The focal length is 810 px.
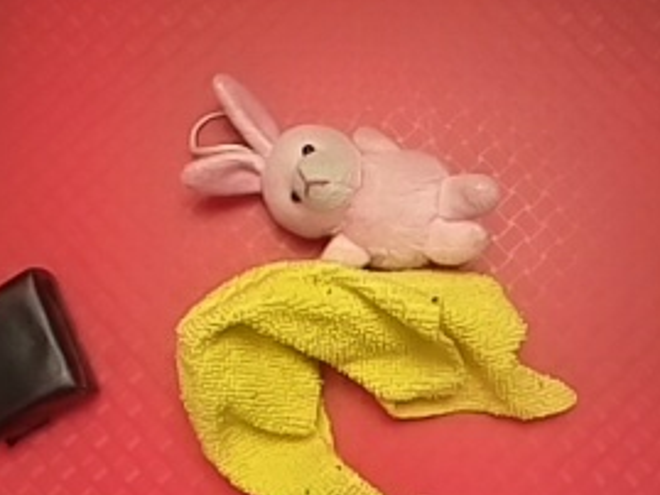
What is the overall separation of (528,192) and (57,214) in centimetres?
17.0

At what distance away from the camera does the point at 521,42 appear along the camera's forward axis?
306mm

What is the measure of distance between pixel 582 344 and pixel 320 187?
0.107 metres

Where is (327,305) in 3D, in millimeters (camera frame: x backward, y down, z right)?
(-251, 17, -1)

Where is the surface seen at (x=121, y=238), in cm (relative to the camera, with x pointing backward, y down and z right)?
(-29.2, -0.4, -7.5)

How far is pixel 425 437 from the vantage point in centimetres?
27.2

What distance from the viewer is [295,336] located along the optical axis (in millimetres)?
253

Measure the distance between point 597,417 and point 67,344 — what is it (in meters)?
0.183

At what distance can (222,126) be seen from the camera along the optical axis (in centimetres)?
30.0

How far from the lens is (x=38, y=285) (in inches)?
10.67

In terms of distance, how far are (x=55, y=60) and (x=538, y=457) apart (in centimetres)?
22.8

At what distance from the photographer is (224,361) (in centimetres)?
25.2

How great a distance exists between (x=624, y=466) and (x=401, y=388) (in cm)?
8.4

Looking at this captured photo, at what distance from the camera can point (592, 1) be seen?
30.9 centimetres

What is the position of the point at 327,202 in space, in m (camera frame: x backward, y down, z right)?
(-0.261, -0.015, -0.001)

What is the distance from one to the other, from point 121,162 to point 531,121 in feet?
0.490

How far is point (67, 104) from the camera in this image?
305mm

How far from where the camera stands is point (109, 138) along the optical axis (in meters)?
0.301
